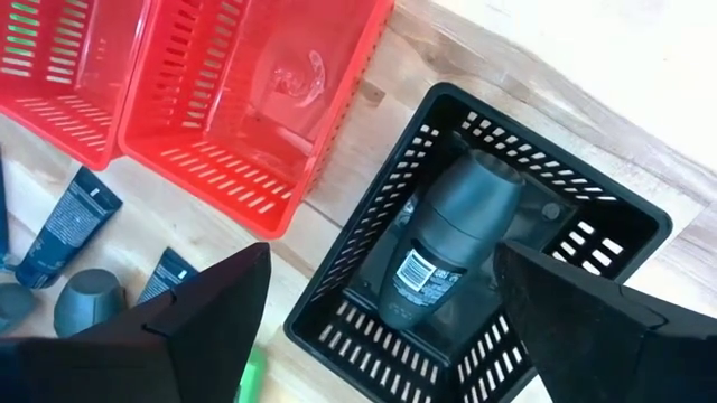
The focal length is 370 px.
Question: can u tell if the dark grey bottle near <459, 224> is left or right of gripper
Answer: right

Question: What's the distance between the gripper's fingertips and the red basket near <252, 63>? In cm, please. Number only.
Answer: 18.2

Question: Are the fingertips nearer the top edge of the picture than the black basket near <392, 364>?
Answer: yes

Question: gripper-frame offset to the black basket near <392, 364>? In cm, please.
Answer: right: 1.0 / down: 10.9 / forward: 6.9

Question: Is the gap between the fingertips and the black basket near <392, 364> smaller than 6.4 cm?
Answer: no

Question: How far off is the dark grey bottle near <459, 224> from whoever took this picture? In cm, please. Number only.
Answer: 17.5

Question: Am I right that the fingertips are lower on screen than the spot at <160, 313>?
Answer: no

